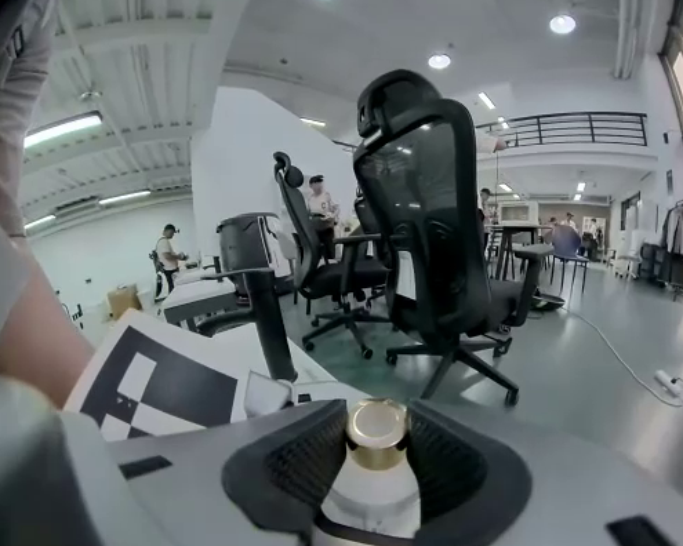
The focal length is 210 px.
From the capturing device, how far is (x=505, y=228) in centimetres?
179.4

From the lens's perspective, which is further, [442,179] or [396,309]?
[396,309]

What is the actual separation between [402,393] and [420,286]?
1.695 ft

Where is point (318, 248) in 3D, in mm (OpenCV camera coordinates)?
(-127, -131, 1145)

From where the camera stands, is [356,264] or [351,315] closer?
[356,264]

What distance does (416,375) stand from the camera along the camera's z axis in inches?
34.27

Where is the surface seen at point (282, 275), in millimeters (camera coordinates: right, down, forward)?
(-742, 19, 2625)

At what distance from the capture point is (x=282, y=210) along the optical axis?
348.7 cm

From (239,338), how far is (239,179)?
3099mm

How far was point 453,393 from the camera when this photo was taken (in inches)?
27.95

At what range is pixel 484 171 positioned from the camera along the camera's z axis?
417.4 cm

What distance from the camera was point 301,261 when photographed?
121.3 cm

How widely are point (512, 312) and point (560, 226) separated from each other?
255.9 cm

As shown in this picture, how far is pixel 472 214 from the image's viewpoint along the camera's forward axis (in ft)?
1.42

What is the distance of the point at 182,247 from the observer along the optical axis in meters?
4.33

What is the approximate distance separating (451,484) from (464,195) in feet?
1.69

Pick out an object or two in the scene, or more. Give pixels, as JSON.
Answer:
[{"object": "white bottle", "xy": [375, 501]}]

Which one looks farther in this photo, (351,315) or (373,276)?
(351,315)
